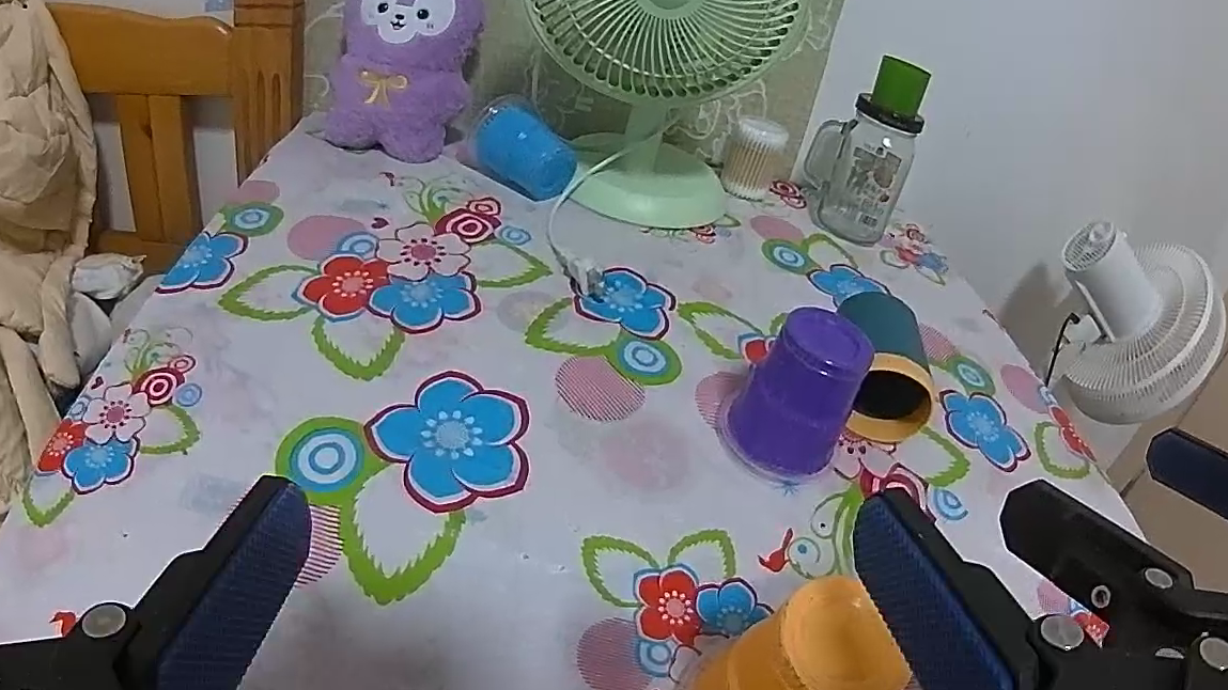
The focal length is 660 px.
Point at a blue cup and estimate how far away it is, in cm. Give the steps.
Location: (513, 147)
Endpoints: (482, 114), (561, 193)
Apparent size = √((561 - 482)² + (193 - 114)²) = 112 px
Actual size ≈ 9.9 cm
Distance = focal length × actual size / apparent size = 660 × 9.9 / 112 = 58.3 cm
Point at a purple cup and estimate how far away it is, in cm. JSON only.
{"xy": [786, 418], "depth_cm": 32.8}
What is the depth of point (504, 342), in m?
0.405
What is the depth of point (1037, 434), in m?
0.417
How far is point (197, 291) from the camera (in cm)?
38.6
